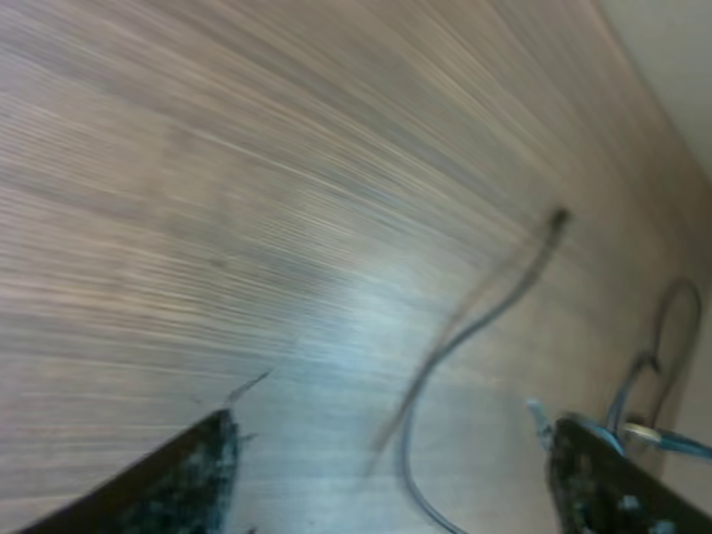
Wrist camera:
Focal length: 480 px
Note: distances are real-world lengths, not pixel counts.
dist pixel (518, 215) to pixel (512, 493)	29.7 centimetres
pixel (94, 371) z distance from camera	23.8 centimetres
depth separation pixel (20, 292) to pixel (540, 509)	32.6 centimetres
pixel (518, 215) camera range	41.7 centimetres
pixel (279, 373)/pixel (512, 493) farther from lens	pixel (512, 493)
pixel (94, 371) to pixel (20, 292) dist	4.8 centimetres
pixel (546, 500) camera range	54.5 centimetres
